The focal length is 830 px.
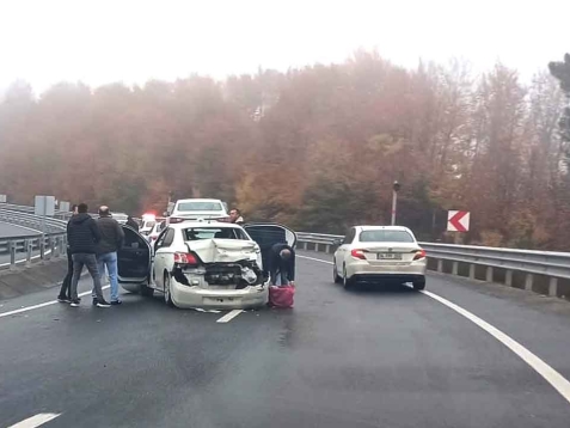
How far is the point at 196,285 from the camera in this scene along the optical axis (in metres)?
13.7

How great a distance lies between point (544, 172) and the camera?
4598 cm

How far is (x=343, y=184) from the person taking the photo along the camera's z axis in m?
53.0

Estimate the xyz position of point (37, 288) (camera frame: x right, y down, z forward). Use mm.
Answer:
(-5694, 1719, 18904)

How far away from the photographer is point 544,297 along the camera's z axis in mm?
17567

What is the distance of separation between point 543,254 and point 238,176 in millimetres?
49877

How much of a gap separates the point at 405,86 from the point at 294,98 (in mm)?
11433

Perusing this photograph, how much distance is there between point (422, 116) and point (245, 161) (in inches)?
698

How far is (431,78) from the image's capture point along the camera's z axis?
2256 inches

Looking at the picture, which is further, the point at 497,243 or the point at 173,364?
the point at 497,243

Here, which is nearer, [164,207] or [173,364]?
[173,364]

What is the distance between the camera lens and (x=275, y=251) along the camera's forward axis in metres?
15.4

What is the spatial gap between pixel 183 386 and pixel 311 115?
190 feet

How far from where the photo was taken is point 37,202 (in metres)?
26.9

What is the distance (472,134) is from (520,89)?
4.66 m

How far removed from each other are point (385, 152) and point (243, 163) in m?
16.8

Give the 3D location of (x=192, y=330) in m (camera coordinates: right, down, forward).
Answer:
(-1.28, 1.63, 11.50)

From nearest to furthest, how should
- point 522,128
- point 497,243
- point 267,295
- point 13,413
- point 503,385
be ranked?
point 13,413 → point 503,385 → point 267,295 → point 497,243 → point 522,128

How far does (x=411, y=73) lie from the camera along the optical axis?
59.6m

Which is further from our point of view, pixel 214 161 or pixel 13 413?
pixel 214 161

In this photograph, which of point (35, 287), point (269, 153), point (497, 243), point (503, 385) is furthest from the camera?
point (269, 153)

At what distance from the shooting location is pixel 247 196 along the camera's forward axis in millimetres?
62679

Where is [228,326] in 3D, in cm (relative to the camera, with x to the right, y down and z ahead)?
(-81, 163, 1190)
